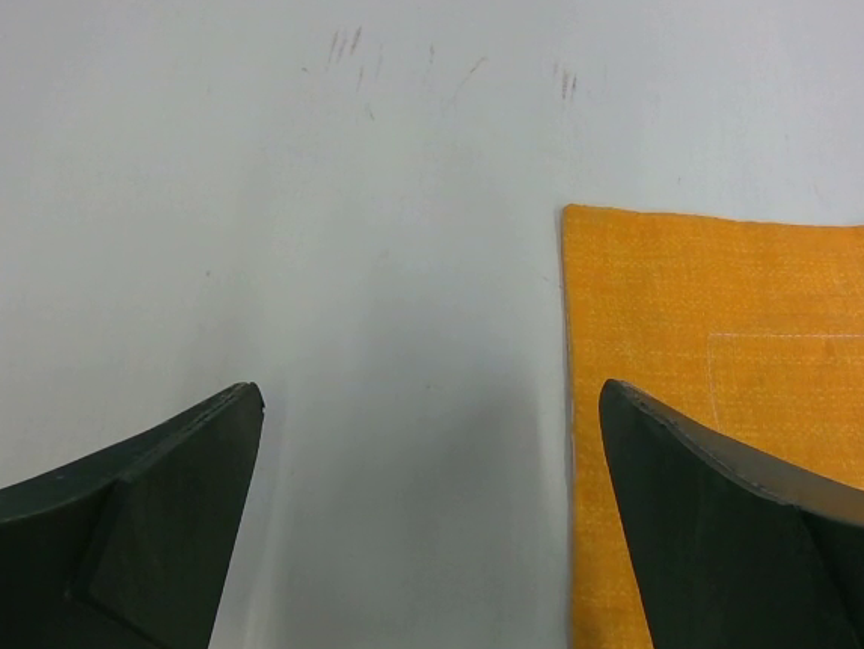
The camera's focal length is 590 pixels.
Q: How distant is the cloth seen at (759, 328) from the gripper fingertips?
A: 11.6 cm
